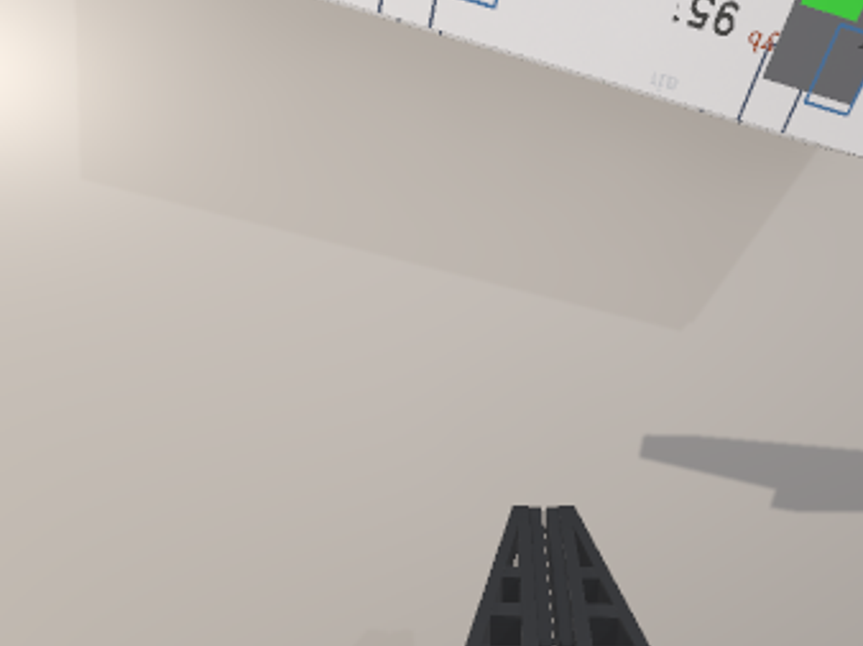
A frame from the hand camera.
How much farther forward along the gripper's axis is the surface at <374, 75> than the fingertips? The surface at <374, 75>: 32mm.
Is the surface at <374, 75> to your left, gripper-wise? Yes
